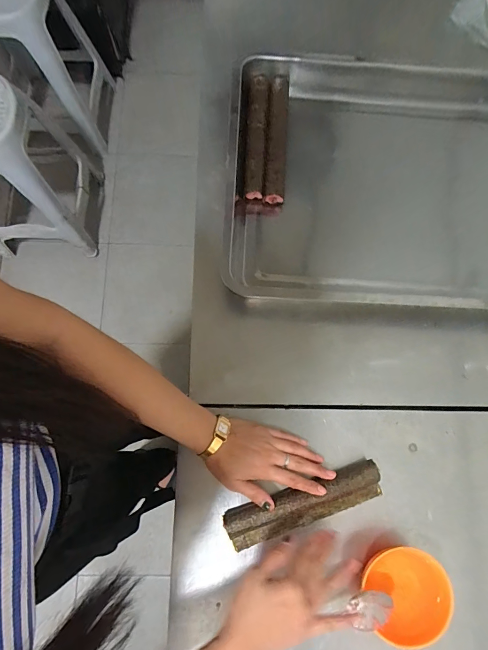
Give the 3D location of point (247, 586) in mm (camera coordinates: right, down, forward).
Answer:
(5, 263, 318)

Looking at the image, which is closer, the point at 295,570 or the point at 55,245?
the point at 295,570

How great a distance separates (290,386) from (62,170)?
1307 mm

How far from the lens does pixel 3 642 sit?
0.529 ft

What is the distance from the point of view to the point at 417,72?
60.7cm

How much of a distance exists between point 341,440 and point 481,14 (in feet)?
2.338

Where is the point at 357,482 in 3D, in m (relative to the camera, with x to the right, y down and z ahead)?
(0.144, 0.203, 0.417)

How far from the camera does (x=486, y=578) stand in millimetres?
406

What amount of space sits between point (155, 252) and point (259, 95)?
2.716ft

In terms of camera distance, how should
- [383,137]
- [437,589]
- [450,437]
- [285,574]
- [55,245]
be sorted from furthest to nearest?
1. [55,245]
2. [383,137]
3. [450,437]
4. [437,589]
5. [285,574]

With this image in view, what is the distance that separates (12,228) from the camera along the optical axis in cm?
125.9

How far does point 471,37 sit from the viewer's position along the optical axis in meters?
0.656

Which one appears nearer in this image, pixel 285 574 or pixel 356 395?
pixel 285 574

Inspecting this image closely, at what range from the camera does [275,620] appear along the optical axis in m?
0.298

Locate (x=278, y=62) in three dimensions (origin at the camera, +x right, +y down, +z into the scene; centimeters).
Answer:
(5.4, -37.3, 57.0)

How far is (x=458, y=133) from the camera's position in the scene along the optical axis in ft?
2.083

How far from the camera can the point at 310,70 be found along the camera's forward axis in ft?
1.961

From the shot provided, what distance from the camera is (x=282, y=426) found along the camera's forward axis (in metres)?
0.453

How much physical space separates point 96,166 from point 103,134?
6.10 inches

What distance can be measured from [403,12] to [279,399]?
4.954 feet

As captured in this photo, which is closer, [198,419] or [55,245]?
[198,419]

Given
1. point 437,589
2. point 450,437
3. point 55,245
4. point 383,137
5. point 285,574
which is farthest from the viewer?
point 55,245

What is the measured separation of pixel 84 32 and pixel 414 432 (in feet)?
6.500
